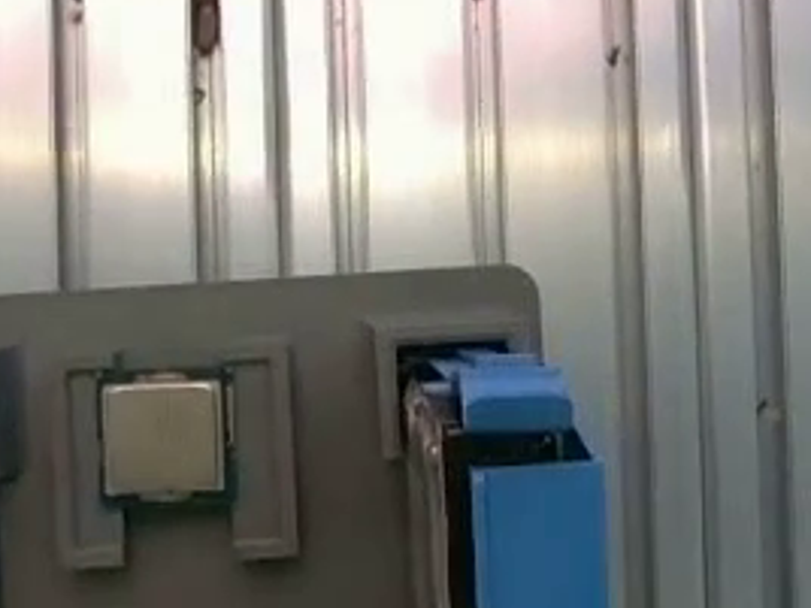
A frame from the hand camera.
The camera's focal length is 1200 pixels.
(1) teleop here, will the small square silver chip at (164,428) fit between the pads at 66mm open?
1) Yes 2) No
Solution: 1
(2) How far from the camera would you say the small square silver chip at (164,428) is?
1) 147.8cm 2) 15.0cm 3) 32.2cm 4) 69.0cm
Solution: 3
